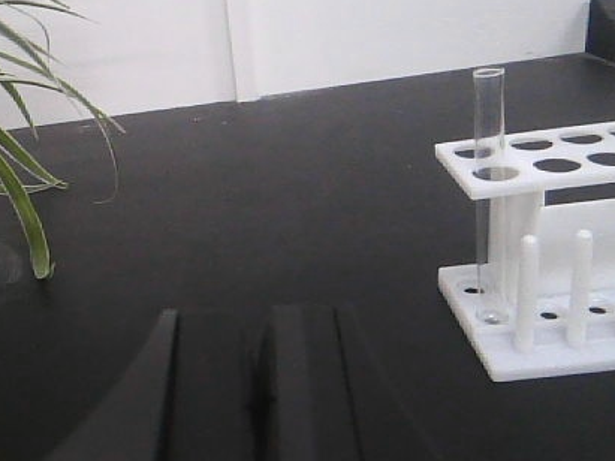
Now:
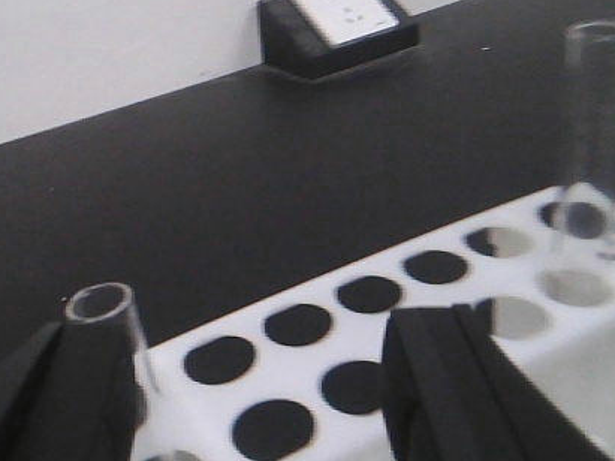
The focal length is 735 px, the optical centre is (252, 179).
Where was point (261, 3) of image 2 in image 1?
[594, 0]
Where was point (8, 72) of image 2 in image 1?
[381, 30]
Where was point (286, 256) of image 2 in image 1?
hidden
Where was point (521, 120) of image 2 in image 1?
out of view
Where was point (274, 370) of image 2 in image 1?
[562, 149]
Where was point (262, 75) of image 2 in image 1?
[582, 60]
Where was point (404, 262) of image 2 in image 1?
out of view
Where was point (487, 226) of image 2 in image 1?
out of view
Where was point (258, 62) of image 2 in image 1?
[580, 50]
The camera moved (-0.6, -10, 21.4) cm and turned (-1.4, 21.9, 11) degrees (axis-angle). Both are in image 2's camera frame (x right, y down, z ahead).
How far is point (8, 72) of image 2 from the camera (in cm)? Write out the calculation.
Match in image 1: (381, 30)
Lens distortion: small
Corrected for the turn = (381, 30) rotated by (1.4, -21.9, -11) degrees = (65, 14)
Shift in y = 14 − 72 = -58 px
Pixels from centre = 14 − 179 = -165 px
Depth = (focal length × move down − pixels from centre × move ahead) ÷ shift = (735 × (-10) − (-165) × 21.4) ÷ (-58) = (-7350 − (-3531)) ÷ (-58) = -3819 ÷ (-58) = 65.8 cm
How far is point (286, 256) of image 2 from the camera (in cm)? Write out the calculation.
Match in image 1: hidden, so can't triangulate
Depth ≈ 44.9 cm
